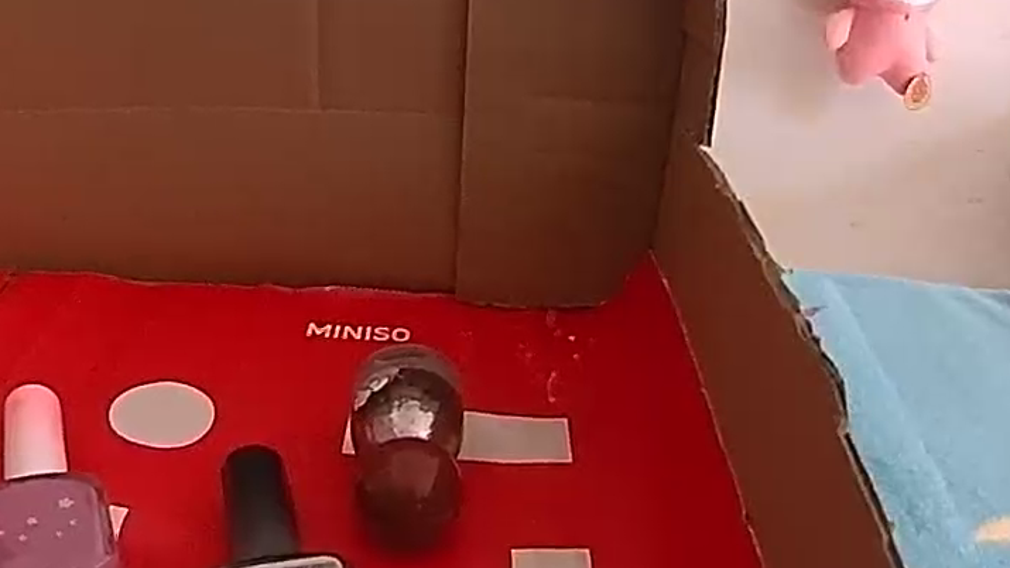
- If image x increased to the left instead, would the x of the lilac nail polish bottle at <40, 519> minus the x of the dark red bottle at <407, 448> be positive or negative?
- positive
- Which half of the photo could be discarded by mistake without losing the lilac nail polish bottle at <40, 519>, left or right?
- right
